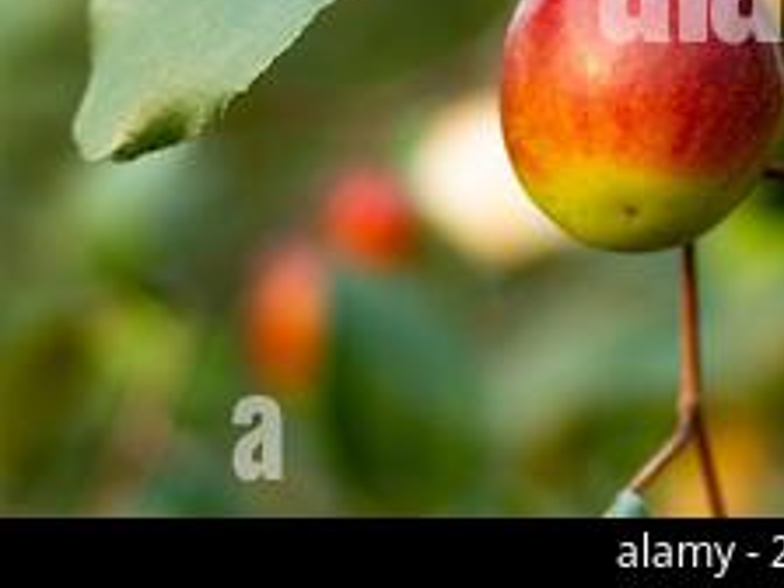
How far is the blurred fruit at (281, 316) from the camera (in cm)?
83.6
